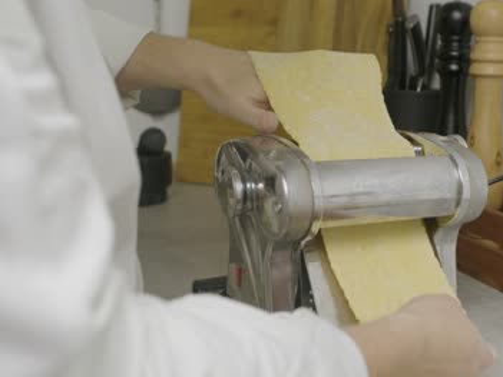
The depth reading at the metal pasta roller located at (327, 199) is 86.6 centimeters.
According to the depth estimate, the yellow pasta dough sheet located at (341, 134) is 93.3 centimeters from the camera.
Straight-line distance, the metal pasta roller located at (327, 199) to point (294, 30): 53.3 centimeters.
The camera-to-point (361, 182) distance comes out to 87.6 centimeters.
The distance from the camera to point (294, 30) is 136.0 centimeters.
